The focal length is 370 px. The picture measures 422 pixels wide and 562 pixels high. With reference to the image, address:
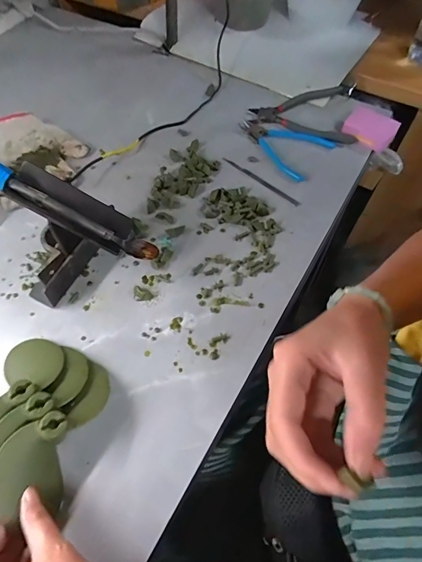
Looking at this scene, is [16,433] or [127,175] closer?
[16,433]

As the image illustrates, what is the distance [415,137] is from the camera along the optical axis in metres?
0.70

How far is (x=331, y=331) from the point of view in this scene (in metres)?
0.25

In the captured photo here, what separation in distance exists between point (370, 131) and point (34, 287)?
0.55 m

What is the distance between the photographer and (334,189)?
0.55 m

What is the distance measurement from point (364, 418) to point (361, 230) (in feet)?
2.81

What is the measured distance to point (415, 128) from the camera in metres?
0.69

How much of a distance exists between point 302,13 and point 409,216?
1.661ft

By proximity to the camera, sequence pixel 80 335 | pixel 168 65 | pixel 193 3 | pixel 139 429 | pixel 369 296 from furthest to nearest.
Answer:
pixel 193 3, pixel 168 65, pixel 80 335, pixel 139 429, pixel 369 296

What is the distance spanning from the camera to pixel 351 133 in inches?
23.30

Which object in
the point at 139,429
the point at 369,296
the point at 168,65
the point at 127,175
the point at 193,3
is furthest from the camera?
the point at 193,3

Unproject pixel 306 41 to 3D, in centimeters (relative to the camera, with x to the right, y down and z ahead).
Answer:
(18.1, -45.7, 70.3)

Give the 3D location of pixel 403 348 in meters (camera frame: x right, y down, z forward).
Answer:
(0.200, 0.071, 0.392)

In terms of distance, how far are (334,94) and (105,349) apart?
1.919ft

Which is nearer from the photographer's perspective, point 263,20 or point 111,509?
point 111,509

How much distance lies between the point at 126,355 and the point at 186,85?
547 millimetres

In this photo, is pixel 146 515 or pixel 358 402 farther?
pixel 146 515

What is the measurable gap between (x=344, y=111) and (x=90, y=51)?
0.55m

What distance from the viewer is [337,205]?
0.54 metres

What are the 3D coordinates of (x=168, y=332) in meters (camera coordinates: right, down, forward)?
(-0.050, 0.060, 0.431)

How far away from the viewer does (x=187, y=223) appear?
0.51 metres

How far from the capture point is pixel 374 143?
59.1 centimetres

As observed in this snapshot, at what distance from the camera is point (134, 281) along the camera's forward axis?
465mm
